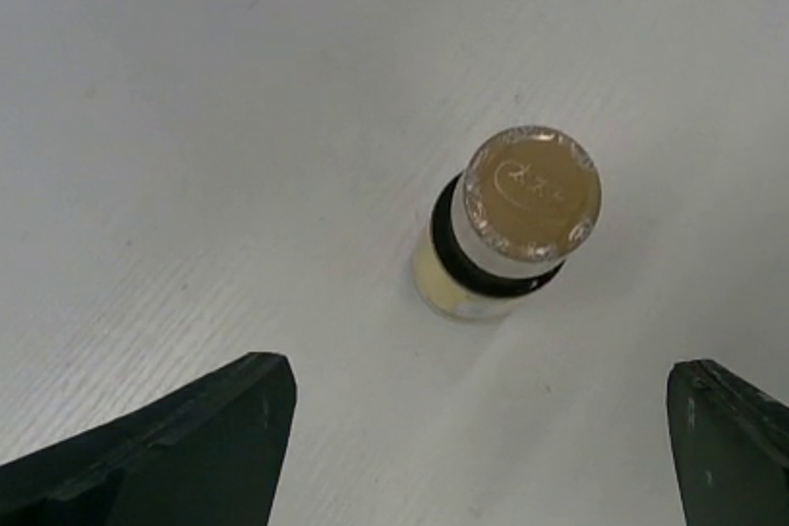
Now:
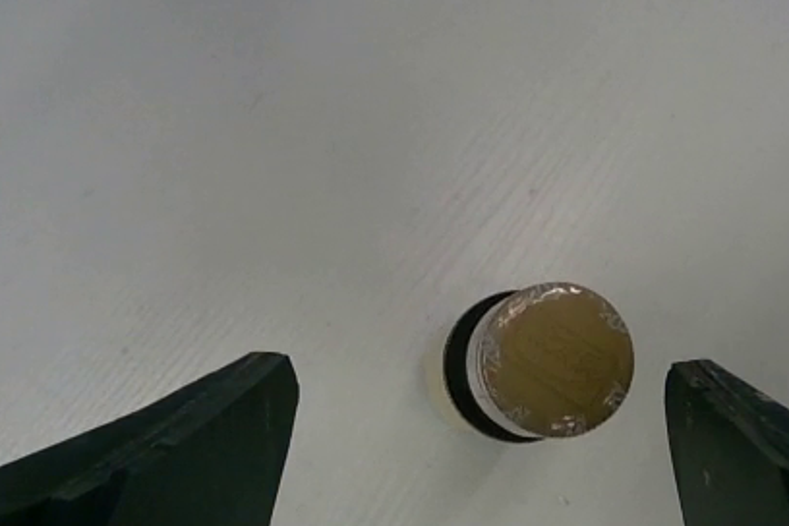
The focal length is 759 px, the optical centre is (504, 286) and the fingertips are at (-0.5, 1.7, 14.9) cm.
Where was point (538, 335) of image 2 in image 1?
[515, 171]
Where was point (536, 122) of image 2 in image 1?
[521, 31]
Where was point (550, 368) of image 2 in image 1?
[525, 200]
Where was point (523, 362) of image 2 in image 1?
[500, 196]
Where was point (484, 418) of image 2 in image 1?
[468, 268]
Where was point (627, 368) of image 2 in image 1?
[595, 204]
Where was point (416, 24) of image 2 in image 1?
out of view
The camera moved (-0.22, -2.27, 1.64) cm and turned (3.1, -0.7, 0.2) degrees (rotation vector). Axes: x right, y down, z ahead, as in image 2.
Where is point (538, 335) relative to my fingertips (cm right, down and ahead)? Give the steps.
Match in image 1: (515, 171)
Lens distortion: small
Corrected for the turn = (515, 171) rotated by (-3.1, 0.7, -0.2) degrees = (524, 213)
Disparity in y = 213 − 335 = -122 px
Pixels from centre = 213 − 286 = -73 px
Depth = (focal length × move down − pixels from centre × move ahead) ÷ disparity = (759 × (-2.27) − (-73) × 1.64) ÷ (-122) = (-1722.93 − (-119.72)) ÷ (-122) = -1603.21 ÷ (-122) = 13.1 cm
Right of the camera = (x − centre x) × depth ÷ focal length = (538 − 504) × 13.1 ÷ 759 = 0.6 cm
Down from the camera = (y − centre y) × depth ÷ focal length = (335 − 286) × 13.1 ÷ 759 = 0.8 cm
Offset = (right, down, depth) − fingertips = (0.6, 0.8, 13.1) − (-0.5, 1.7, 14.9) = (1.1, -0.9, -1.8) cm
Between the fingers? no
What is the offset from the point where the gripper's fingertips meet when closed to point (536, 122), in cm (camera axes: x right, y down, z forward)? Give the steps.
Match in image 1: (521, 31)
Lens distortion: small
Corrected for the turn = (521, 31) rotated by (-3.1, 0.7, -0.2) degrees = (529, 76)
Disparity in y = 76 − 122 = -46 px
Pixels from centre = 76 − 286 = -210 px
Depth = (focal length × move down − pixels from centre × move ahead) ÷ disparity = (759 × (-2.27) − (-210) × 1.64) ÷ (-46) = (-1722.93 − (-344.4)) ÷ (-46) = -1378.53 ÷ (-46) = 30.0 cm
Right of the camera = (x − centre x) × depth ÷ focal length = (536 − 504) × 30.0 ÷ 759 = 1.3 cm
Down from the camera = (y − centre y) × depth ÷ focal length = (122 − 286) × 30.0 ÷ 759 = -6.5 cm
Offset = (right, down, depth) − fingertips = (1.3, -6.5, 30.0) − (-0.5, 1.7, 14.9) = (1.8, -8.2, 15.1) cm
Between the fingers? no
